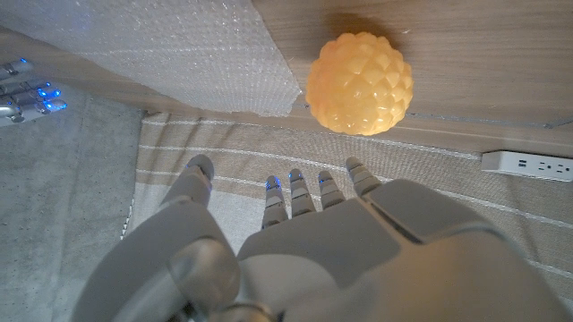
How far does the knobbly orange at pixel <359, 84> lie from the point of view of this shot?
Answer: Roughly 6.3 inches
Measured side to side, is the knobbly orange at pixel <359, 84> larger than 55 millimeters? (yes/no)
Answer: Yes
